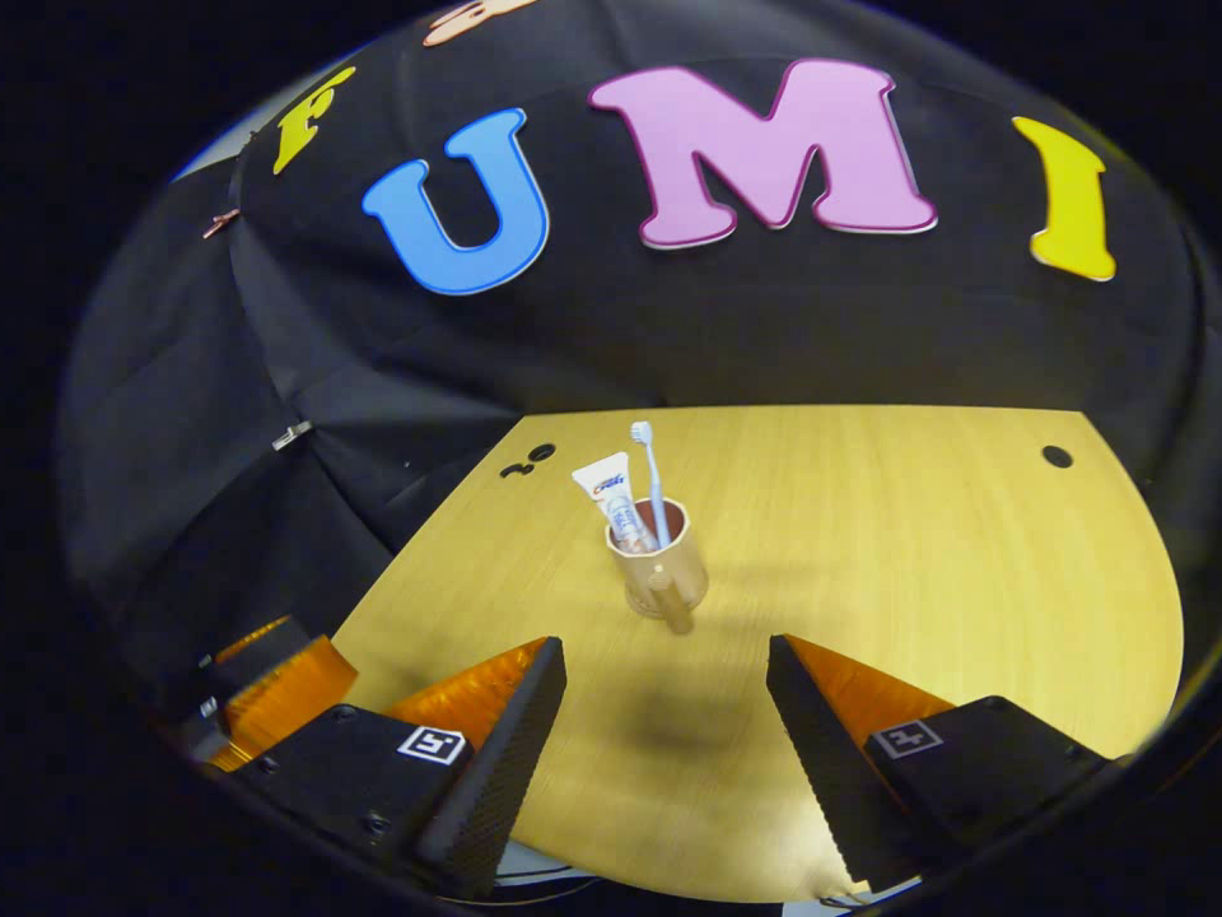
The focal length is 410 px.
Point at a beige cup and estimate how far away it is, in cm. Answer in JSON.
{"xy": [665, 577], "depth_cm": 31.9}
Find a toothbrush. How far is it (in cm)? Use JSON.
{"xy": [660, 517], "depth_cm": 36.6}
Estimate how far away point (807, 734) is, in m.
0.089
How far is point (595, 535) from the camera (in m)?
0.525
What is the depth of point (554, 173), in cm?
37.4
